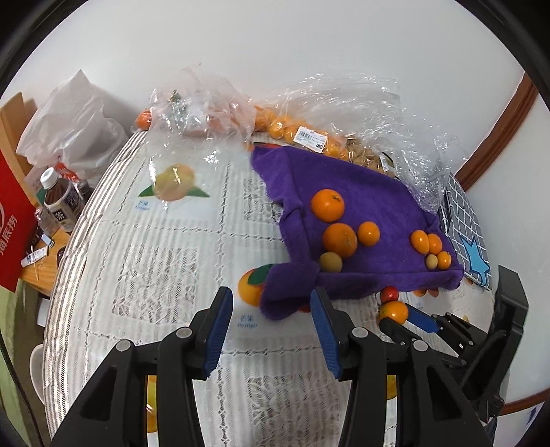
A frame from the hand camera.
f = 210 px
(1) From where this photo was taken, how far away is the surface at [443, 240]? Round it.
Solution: about 0.31 m
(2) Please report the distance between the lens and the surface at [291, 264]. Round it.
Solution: about 0.18 m
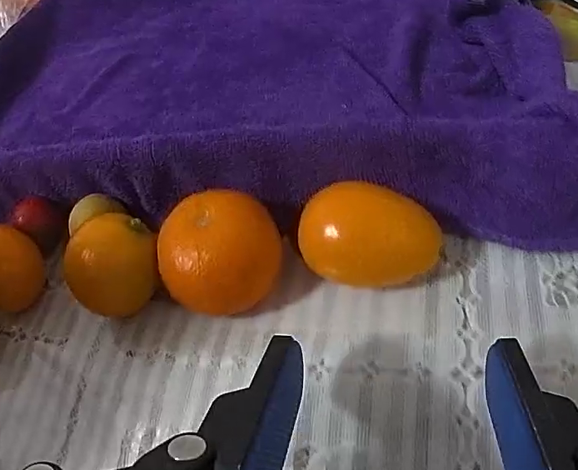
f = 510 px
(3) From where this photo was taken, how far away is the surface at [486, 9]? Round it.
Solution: about 0.20 m
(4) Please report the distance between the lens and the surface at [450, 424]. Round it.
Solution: about 0.12 m
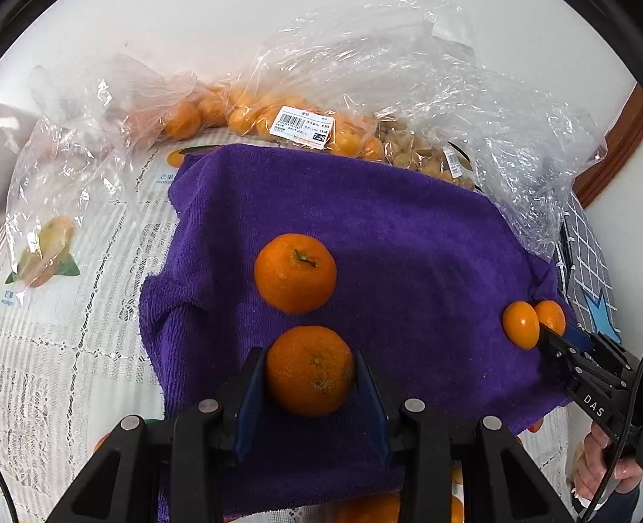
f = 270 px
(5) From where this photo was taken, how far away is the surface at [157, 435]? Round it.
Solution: about 0.06 m
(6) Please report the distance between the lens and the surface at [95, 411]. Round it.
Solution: about 0.08 m
